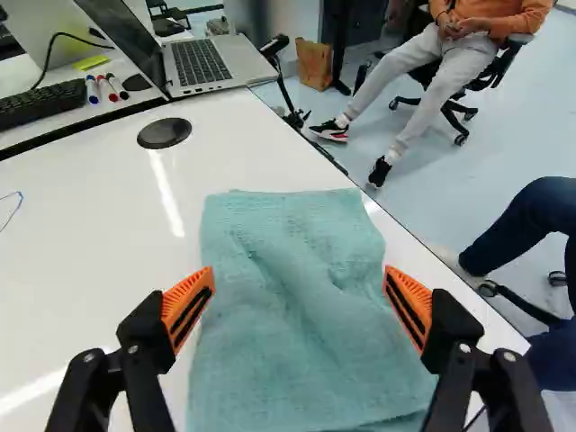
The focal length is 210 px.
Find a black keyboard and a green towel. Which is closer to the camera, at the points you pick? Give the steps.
Black keyboard: at (201, 65), depth ≈ 47.8 cm
Green towel: at (304, 350), depth ≈ 16.5 cm
Compare the depths: 16.5 < 47.8
Closer to the camera: green towel
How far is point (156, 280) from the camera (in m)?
0.22
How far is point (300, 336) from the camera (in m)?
0.17
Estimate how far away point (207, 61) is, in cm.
49.0
